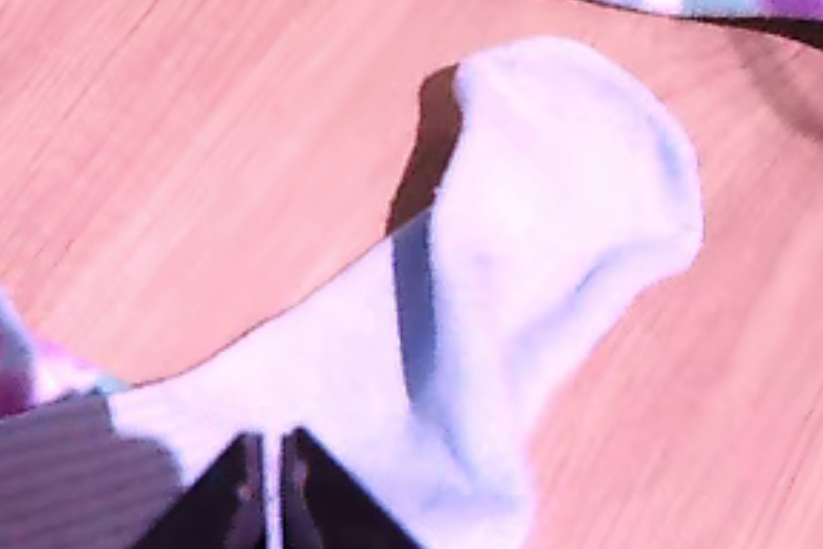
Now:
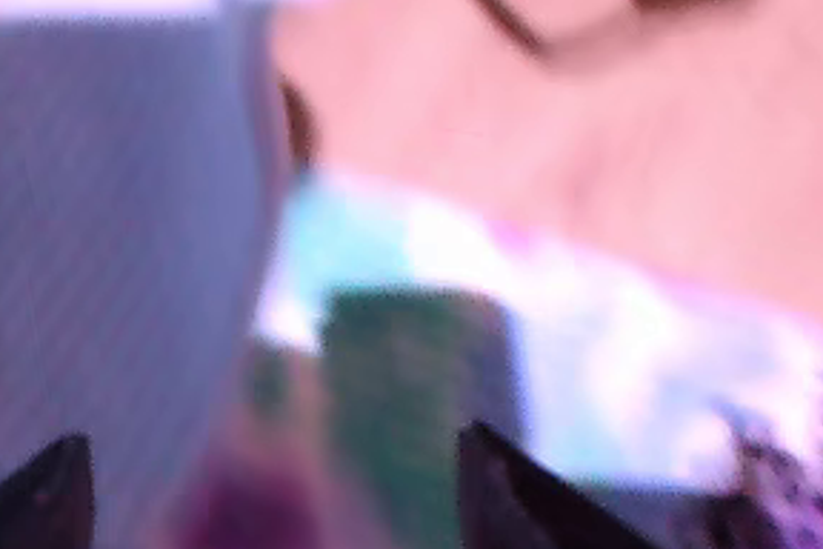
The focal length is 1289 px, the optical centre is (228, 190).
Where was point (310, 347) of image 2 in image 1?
out of view
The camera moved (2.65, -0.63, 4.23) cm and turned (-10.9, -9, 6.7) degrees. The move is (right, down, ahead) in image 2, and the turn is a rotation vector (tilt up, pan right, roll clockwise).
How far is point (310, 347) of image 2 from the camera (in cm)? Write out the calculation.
Match in image 1: out of view, so can't triangulate
Depth ≈ 22.0 cm
